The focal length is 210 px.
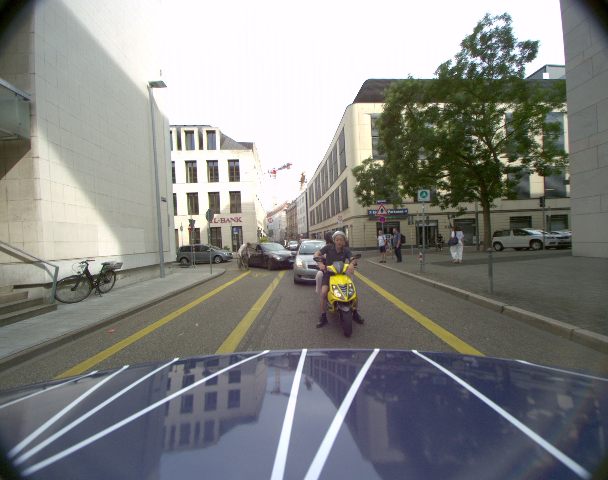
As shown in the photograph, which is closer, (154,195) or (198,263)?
(154,195)

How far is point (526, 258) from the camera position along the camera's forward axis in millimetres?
10078

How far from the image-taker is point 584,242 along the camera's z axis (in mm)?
8435

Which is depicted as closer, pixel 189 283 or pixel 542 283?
pixel 542 283

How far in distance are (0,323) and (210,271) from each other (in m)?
8.39

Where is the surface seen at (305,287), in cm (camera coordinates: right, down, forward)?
(0, 154, 731)

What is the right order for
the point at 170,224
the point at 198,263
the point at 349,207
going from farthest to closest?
the point at 349,207 → the point at 198,263 → the point at 170,224

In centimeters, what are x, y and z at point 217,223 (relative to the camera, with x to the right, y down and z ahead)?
(-1009, -212, 2453)

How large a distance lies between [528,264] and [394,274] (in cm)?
510

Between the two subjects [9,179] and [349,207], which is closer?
[9,179]

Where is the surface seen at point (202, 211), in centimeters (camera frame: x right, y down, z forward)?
(-1178, -356, 2439)

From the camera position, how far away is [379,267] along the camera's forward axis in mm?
11311

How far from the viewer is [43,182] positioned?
5.24 m

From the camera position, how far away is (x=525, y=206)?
27.4m

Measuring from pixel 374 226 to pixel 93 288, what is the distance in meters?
24.7

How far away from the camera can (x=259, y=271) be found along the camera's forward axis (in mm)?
11932

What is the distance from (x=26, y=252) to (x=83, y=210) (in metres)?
1.64

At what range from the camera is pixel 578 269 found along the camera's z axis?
7067 mm

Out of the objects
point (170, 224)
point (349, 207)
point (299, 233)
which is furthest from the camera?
point (299, 233)

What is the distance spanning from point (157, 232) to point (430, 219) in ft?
91.7

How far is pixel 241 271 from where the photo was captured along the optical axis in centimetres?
1210

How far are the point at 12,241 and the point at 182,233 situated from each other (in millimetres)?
20445

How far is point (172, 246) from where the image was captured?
10.8 m
